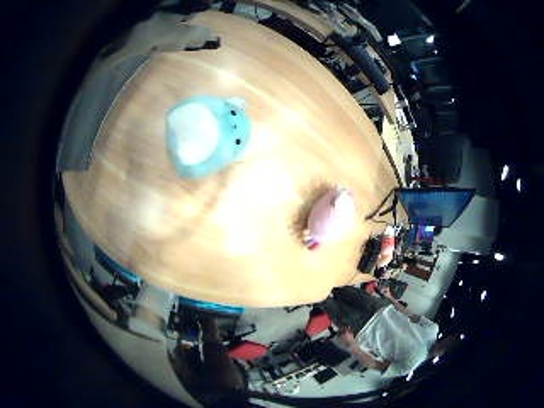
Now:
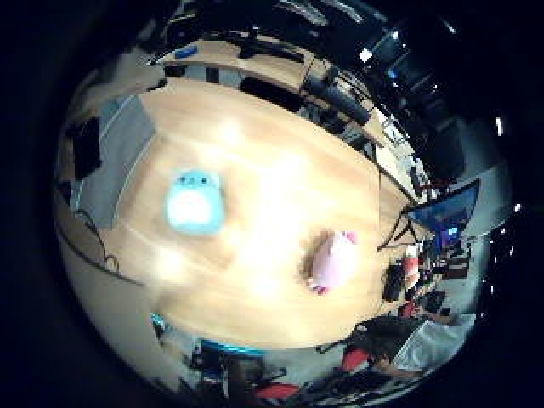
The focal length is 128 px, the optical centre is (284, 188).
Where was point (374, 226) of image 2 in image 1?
[368, 195]
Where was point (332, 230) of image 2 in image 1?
[332, 185]
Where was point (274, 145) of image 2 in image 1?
[289, 82]
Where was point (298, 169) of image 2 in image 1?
[310, 114]
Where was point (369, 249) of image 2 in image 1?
[359, 215]
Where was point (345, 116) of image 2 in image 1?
[366, 78]
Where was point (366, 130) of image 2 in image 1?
[382, 99]
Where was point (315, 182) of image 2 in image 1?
[324, 133]
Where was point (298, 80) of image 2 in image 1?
[326, 29]
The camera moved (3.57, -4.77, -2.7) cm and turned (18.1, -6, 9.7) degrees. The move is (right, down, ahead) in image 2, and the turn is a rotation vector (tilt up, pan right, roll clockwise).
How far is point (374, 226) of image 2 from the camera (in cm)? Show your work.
Same point in image 1: (368, 195)
Lens distortion: too large to triangulate
Depth by eye ≈ 41.7 cm
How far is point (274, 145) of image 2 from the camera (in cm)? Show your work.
Same point in image 1: (289, 82)
Lens distortion: too large to triangulate
Depth by eye ≈ 36.4 cm
